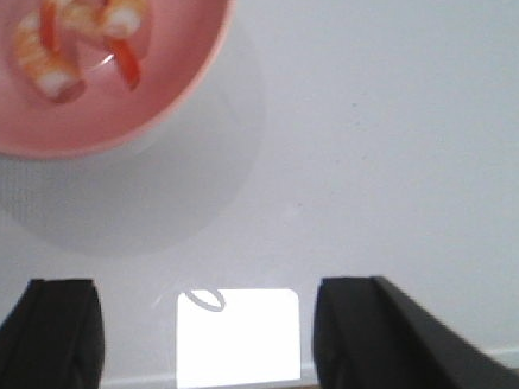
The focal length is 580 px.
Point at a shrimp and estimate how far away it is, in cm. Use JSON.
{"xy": [54, 75], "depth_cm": 25.5}
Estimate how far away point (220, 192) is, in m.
0.276
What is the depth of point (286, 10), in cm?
28.4
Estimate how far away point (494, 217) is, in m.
0.289
